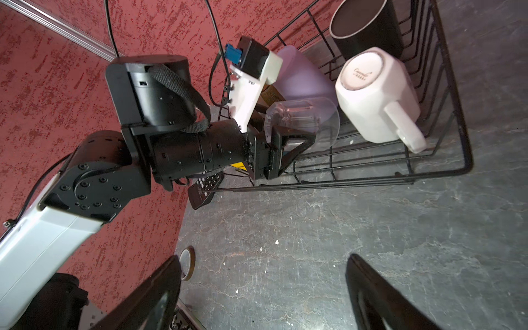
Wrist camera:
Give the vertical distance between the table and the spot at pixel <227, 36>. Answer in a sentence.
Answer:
It's 150 mm up.
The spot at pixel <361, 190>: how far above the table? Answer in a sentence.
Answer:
Its height is 0 mm.
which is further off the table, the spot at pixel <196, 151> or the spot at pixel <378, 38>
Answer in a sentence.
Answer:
The spot at pixel <196, 151> is higher.
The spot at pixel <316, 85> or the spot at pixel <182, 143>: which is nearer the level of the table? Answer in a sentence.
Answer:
The spot at pixel <316, 85> is lower.
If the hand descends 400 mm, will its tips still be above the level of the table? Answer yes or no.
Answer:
No
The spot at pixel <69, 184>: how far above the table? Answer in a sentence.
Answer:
Its height is 336 mm.
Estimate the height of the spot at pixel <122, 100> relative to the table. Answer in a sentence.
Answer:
Its height is 323 mm.
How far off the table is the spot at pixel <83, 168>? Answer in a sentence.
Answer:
Its height is 331 mm.
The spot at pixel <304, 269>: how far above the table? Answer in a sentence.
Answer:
Its height is 0 mm.
